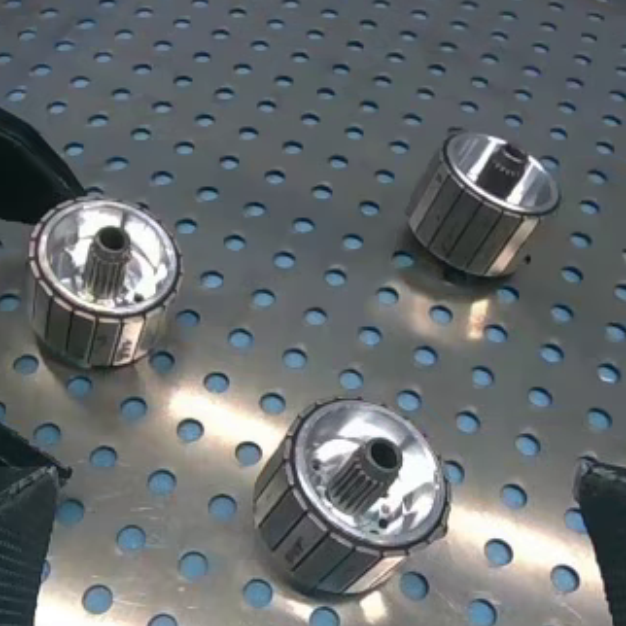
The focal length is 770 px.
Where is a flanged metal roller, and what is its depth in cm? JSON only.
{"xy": [352, 492], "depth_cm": 16.4}
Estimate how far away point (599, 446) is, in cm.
21.3
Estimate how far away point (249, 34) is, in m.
0.295
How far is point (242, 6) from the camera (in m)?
0.306
